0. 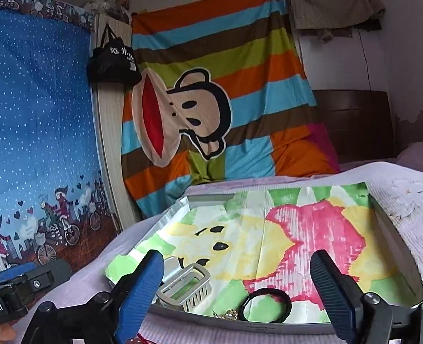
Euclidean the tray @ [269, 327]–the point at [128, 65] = 1.367 meters
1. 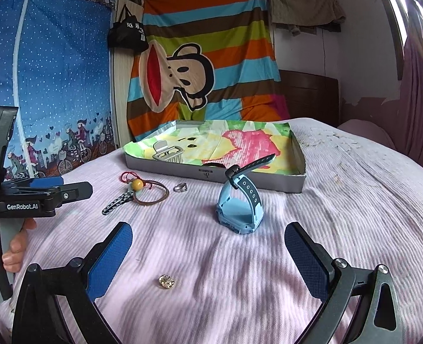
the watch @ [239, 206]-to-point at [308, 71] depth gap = 1.106 meters
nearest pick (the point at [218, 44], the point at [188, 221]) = the point at [188, 221]
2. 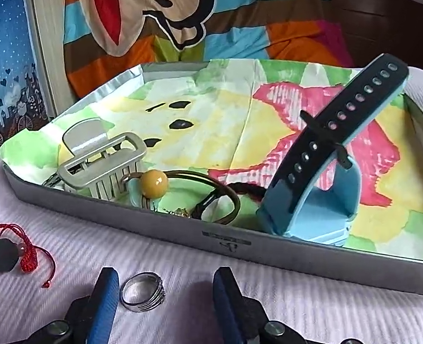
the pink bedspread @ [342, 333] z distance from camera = 0.092 meters
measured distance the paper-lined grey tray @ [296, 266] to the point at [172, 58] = 1.153 meters
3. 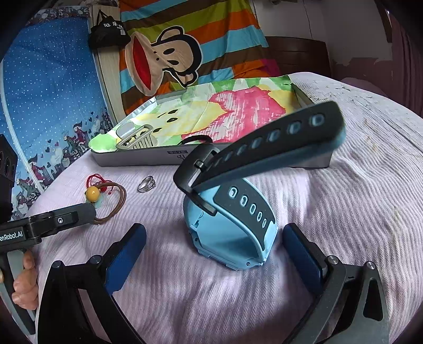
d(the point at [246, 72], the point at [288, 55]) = 0.544 meters
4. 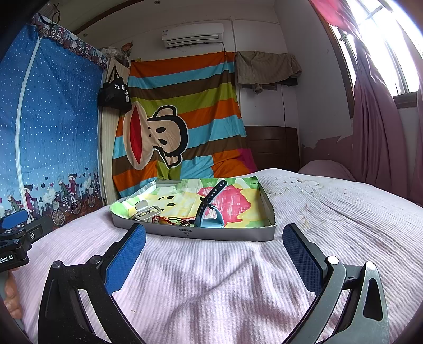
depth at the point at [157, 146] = 1.398 meters
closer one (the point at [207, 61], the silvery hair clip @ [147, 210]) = the silvery hair clip @ [147, 210]
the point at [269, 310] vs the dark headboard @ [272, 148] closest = the point at [269, 310]
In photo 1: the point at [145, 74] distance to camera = 1.287 meters
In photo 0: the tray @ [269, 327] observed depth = 0.143 meters
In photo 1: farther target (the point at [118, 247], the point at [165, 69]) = the point at [165, 69]
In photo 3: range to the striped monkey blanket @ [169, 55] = 1.051 meters
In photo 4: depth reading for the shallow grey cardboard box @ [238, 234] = 0.263 meters
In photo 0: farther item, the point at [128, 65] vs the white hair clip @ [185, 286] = the point at [128, 65]
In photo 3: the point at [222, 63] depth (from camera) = 1.026 meters
